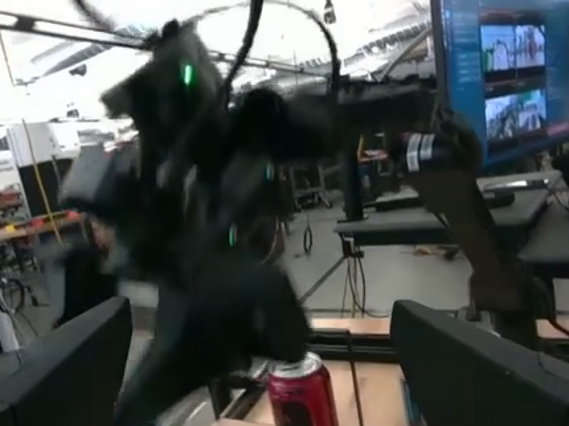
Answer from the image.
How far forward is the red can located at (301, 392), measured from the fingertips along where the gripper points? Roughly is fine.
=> 24 cm
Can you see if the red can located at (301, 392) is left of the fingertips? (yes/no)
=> no
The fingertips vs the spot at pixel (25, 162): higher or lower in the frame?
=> lower
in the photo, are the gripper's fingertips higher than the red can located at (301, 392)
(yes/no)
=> yes
